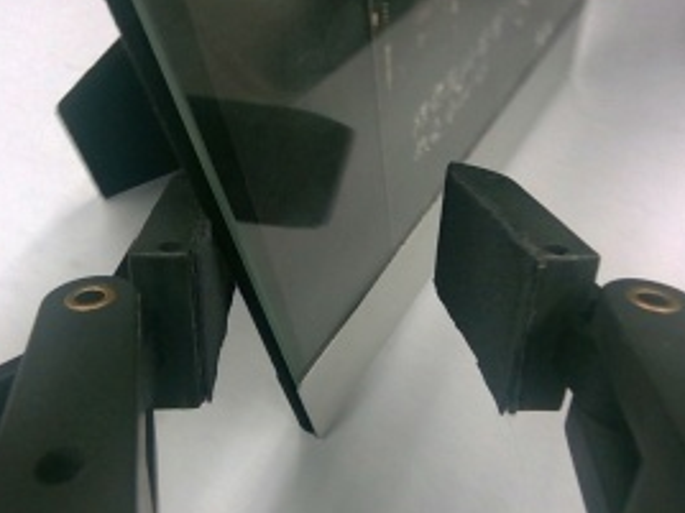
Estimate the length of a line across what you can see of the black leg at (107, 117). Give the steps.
Real size ≈ 3.6 cm
Edge pixels: (87, 72), (139, 185)
Apparent size = √((139 - 87)² + (185 - 72)²) = 124 px
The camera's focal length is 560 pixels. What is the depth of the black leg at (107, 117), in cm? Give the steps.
Depth = focal length · real size / apparent size = 560 · 3.6 / 124 = 16.3 cm
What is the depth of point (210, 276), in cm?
8.5
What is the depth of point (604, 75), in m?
0.202
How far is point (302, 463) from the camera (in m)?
0.130
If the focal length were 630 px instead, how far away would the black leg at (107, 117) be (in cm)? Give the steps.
Depth = focal length · real size / apparent size = 630 · 3.6 / 124 = 18.3 cm
